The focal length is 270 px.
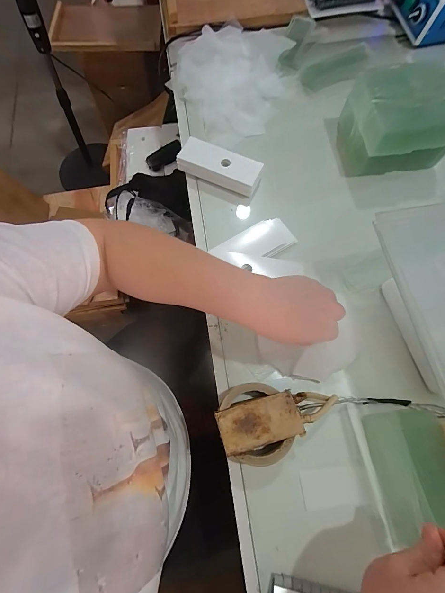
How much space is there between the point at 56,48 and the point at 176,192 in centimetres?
105.0

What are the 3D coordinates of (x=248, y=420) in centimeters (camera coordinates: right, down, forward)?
(2.9, 15.4, 33.8)

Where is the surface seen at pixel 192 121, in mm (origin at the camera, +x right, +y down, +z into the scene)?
(-65, -352, 551)

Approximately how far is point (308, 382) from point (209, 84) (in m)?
0.59

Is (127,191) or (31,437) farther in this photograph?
(127,191)

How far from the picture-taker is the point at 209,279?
30.1 centimetres

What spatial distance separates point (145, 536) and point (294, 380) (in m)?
0.25

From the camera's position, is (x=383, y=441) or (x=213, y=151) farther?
(x=213, y=151)

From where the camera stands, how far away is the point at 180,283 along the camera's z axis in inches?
12.15

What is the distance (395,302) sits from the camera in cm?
42.9

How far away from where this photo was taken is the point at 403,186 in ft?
1.70

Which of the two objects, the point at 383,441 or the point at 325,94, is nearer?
the point at 383,441

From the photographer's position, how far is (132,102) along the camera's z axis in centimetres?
127.4

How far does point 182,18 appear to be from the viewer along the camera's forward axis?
60.1 centimetres

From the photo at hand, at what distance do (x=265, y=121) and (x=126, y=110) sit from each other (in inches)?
41.99

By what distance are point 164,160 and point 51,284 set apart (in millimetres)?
631

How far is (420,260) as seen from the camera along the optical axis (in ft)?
1.20

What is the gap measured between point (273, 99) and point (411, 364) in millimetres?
536

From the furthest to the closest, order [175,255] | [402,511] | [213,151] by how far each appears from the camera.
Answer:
1. [213,151]
2. [402,511]
3. [175,255]

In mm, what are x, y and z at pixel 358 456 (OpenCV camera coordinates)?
(171, 206, 365)

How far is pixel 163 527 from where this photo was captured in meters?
0.26

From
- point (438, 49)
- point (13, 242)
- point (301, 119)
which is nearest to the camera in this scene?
point (13, 242)

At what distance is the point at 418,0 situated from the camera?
0.59m
